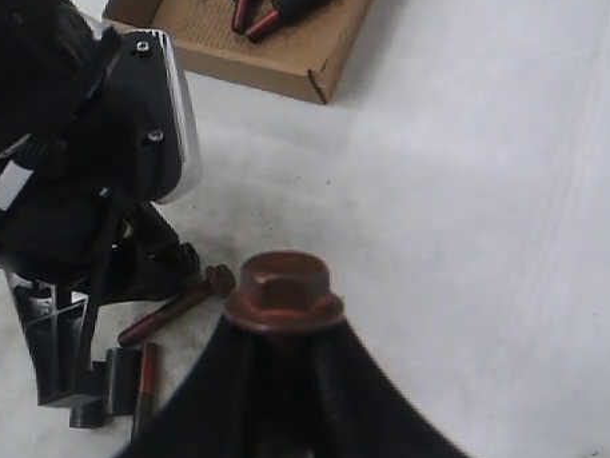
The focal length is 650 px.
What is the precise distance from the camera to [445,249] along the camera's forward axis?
1.142 feet

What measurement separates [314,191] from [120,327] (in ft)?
0.448

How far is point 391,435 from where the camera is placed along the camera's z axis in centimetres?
8.0

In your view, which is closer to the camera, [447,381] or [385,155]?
[447,381]

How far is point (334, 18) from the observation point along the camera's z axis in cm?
40.7

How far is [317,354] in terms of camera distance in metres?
0.102

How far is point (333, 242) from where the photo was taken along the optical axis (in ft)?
1.196

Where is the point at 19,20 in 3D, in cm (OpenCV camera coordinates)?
(-8.8, -6.4, 19.6)

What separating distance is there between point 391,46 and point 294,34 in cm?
6.4

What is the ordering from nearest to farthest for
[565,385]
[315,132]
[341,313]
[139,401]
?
[341,313] → [565,385] → [139,401] → [315,132]

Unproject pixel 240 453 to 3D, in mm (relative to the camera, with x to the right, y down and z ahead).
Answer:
(-8, 28, 83)

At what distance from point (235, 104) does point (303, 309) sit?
31.9 centimetres

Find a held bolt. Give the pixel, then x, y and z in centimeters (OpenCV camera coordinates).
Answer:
[283, 287], at (-0.3, 0.9, 10.4)

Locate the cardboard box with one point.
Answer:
(243, 56)

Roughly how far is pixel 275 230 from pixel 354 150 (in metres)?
0.065

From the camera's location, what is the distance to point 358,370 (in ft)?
0.314

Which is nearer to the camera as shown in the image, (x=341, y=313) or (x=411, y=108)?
(x=341, y=313)

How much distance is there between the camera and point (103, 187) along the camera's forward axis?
27.2 cm

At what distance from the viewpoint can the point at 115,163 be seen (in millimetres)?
249
